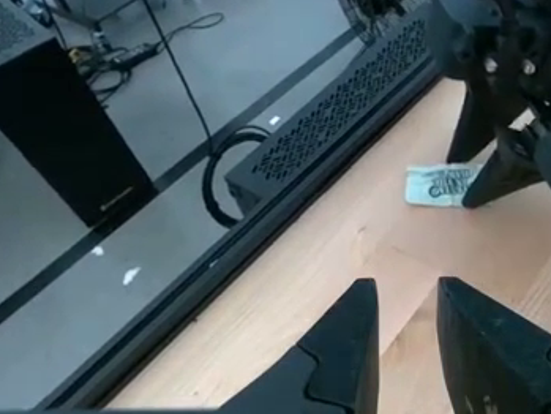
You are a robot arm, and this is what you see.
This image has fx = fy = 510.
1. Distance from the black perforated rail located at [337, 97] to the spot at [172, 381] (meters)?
Around 0.67m
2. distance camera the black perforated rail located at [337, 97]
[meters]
Around 0.89m
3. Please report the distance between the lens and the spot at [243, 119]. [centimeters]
Around 195cm
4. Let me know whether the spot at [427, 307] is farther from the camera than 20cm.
Yes
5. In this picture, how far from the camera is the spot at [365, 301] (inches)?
Around 4in
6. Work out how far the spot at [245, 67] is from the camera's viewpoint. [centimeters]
Around 219cm
